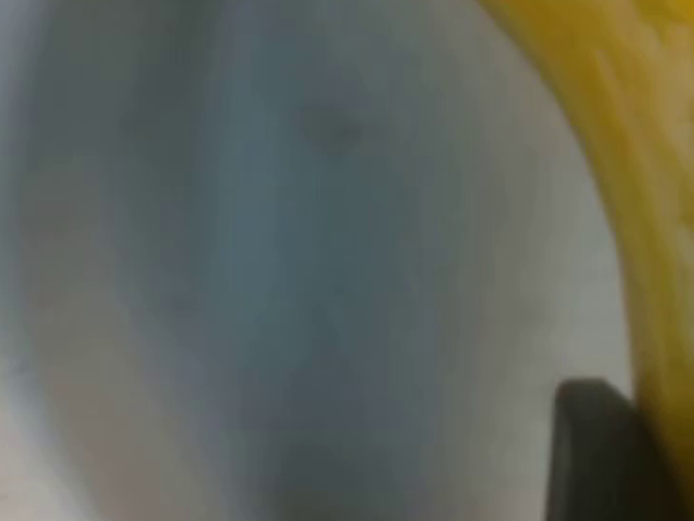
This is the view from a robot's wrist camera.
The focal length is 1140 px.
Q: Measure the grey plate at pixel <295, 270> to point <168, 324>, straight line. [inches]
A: Approx. 1.0 inches.
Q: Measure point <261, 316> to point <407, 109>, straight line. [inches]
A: Approx. 1.9 inches.
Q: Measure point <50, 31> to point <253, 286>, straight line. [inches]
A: Approx. 2.3 inches.
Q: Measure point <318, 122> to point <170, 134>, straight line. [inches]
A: Approx. 1.1 inches.
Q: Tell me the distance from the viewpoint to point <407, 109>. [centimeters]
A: Approx. 20.9 centimeters.
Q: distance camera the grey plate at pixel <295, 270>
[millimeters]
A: Approx. 213 millimeters.
